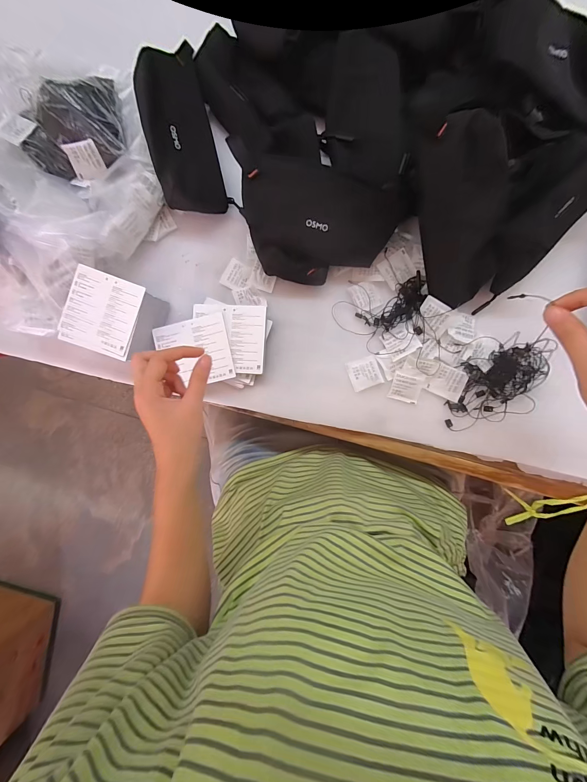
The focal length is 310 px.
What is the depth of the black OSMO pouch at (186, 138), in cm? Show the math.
Opposite edges: (158, 48), (196, 212)
Actual size ≈ 22.3 cm
Apparent size = √((196 − 158)² + (212 − 48)²) = 168 px
Depth = focal length × actual size ÷ apparent size = 310 × 22.3 ÷ 168 = 41.1 cm
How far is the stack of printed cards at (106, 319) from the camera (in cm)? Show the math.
Opposite edges: (114, 276), (89, 350)
Actual size ≈ 10.1 cm
Apparent size = √((114 − 89)² + (350 − 276)²) = 78 px
Depth = focal length × actual size ÷ apparent size = 310 × 10.1 ÷ 78 = 40.1 cm
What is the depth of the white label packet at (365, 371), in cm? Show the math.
Opposite edges: (349, 379), (380, 368)
Actual size ≈ 4.4 cm
Apparent size = √((380 − 349)² + (379 − 368)²) = 33 px
Depth = focal length × actual size ÷ apparent size = 310 × 4.4 ÷ 33 = 41.3 cm
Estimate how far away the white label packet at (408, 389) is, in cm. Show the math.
Opposite edges: (392, 379), (422, 389)
Actual size ≈ 4.1 cm
Apparent size = √((422 − 392)² + (389 − 379)²) = 32 px
Depth = focal length × actual size ÷ apparent size = 310 × 4.1 ÷ 32 = 39.7 cm
